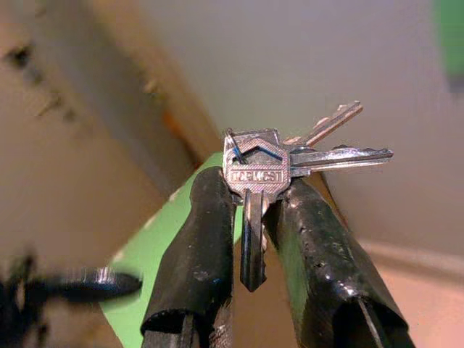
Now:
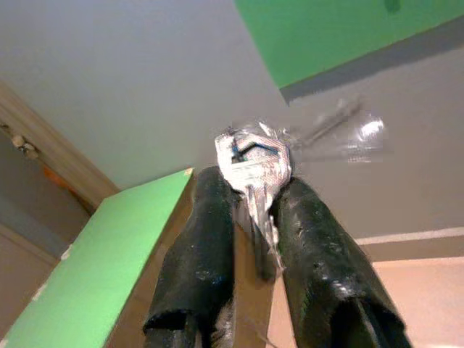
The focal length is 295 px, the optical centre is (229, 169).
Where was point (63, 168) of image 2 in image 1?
[180, 117]
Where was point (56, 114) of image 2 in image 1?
[187, 67]
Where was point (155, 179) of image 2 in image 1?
hidden
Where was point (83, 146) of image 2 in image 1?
[204, 102]
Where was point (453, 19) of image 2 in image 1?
out of view
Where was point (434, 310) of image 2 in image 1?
out of view
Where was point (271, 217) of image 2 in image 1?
moved
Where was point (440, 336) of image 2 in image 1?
out of view
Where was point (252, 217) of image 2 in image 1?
moved
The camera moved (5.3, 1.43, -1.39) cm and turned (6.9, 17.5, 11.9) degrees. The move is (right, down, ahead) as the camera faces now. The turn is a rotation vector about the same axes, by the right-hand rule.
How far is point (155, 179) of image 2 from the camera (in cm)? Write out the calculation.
Match in image 1: hidden, so can't triangulate
Depth ≈ 87.0 cm
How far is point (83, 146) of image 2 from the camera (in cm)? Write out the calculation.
Match in image 1: (204, 102)
Lens distortion: small
With the camera's turn undone = (204, 102) rotated by (-6.9, -17.5, -11.9) degrees = (99, 151)
Shift in x = 99 − 83 = 16 px
Pixels from centre = 99 − 229 = -130 px
Depth = (focal length × move right − pixels from centre × move ahead) / shift = (295 × 5.3 − (-130) × (-1.39)) / 16 = (1563.5 − 180.7) / 16 = 1382.8 / 16 = 86.4 cm
